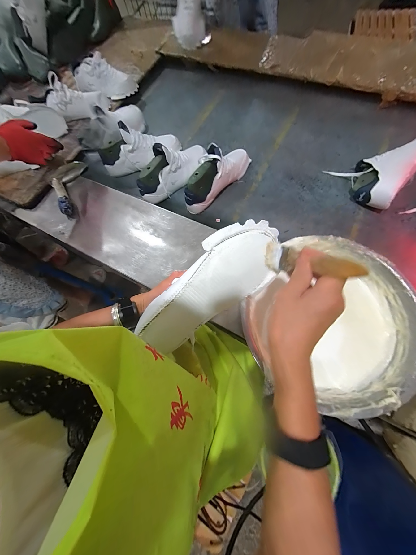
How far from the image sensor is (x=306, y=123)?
0.680 meters

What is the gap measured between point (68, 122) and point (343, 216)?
3.524 feet

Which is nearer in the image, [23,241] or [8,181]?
[8,181]

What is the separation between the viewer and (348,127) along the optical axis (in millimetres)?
669

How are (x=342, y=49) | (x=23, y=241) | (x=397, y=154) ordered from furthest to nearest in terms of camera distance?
(x=23, y=241) → (x=342, y=49) → (x=397, y=154)

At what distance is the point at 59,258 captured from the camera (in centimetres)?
140.5

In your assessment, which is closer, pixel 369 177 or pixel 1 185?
pixel 369 177

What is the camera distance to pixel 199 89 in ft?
2.713

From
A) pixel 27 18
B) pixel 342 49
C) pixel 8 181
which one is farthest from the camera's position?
pixel 27 18

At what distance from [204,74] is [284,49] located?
0.338 m

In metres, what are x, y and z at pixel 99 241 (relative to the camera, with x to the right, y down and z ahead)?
(-0.340, -0.114, 0.591)

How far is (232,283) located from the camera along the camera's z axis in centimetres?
29.2

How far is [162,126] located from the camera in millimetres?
817

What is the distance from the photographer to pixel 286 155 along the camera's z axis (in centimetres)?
65.0

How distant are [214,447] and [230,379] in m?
0.113

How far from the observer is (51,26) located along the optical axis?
86.9 cm

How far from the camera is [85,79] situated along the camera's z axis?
78.1cm

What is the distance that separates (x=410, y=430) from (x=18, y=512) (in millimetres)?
529

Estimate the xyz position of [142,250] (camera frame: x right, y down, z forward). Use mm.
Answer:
(-200, -84, 577)

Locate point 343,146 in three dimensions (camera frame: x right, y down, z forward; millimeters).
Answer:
(465, -452, 650)

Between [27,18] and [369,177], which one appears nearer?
[369,177]

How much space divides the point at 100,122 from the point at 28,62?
0.774 metres

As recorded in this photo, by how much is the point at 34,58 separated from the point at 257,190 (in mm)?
1263
